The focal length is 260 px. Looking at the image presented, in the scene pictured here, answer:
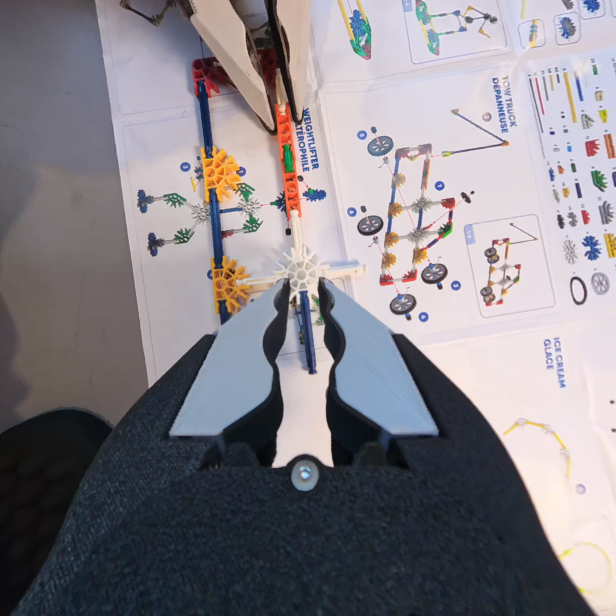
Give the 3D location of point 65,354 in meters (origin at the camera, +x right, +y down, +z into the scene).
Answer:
(-0.162, 0.031, 0.172)

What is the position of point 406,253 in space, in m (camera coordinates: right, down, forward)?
(0.069, -0.037, 0.179)

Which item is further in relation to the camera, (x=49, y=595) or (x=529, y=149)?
(x=529, y=149)

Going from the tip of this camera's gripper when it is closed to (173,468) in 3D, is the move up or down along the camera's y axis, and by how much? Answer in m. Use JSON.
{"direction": "down", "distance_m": 0.049}

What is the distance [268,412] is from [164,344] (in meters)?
0.14

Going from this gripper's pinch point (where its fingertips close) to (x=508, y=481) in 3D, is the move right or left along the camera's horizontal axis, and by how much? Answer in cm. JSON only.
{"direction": "right", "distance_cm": 4.2}

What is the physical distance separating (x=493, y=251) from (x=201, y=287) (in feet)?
0.67

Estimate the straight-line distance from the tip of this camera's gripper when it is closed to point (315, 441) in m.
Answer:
0.10

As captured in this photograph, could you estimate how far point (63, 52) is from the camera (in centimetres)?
18.1

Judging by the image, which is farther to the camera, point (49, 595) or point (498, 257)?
point (498, 257)

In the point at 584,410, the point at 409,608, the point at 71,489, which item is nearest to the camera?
the point at 409,608

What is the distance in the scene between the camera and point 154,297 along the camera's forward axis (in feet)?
0.57

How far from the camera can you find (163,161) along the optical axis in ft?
0.59

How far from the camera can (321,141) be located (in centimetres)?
18.2

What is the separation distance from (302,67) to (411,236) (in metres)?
0.12

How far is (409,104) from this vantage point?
0.600ft

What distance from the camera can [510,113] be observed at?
7.21 inches

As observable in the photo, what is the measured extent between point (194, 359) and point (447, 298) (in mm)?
164

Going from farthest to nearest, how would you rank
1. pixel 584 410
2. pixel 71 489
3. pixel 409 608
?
pixel 584 410, pixel 71 489, pixel 409 608

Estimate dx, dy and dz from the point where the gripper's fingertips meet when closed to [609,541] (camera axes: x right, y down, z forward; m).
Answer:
(0.193, 0.164, 0.013)

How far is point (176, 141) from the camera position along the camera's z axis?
0.18 meters

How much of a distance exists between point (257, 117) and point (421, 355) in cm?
19.2

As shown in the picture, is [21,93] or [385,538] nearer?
[385,538]

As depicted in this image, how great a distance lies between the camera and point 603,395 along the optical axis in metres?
0.17

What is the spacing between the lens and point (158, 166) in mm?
179

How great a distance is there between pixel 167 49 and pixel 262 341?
9.05 inches

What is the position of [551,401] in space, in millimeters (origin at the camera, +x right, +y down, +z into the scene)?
(163, 63, 174)
